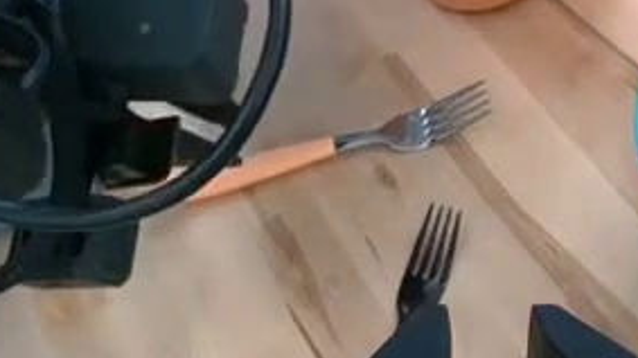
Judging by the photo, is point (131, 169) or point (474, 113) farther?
point (474, 113)

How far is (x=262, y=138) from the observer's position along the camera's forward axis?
44.8 centimetres

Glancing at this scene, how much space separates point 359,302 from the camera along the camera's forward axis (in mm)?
381

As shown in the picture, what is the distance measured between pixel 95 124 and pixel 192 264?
0.156m

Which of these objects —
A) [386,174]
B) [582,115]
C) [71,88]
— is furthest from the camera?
[386,174]

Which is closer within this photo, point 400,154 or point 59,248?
point 59,248

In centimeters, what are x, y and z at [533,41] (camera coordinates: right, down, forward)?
(12.2, -7.8, 40.7)

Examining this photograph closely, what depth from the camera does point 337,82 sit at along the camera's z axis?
1.460 feet

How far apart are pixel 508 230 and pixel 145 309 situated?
0.682 feet

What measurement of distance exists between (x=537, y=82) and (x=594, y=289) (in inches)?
4.80

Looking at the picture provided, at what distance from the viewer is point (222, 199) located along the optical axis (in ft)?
1.443

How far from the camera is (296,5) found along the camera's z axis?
1.582 ft

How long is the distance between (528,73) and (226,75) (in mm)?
196

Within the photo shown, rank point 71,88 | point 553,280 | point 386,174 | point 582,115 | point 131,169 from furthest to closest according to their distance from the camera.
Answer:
point 386,174 → point 582,115 → point 553,280 → point 131,169 → point 71,88

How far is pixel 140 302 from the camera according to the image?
0.431 meters

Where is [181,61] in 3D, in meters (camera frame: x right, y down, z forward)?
(-0.045, -0.039, 0.257)

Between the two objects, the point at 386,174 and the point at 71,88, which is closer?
the point at 71,88

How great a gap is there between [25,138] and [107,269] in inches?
3.11

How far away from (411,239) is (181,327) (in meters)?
0.136

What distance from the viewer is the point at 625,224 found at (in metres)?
0.345

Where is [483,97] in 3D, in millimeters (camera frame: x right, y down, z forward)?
(92, -45, 403)

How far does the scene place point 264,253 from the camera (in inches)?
16.31

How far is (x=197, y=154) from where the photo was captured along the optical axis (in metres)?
0.333
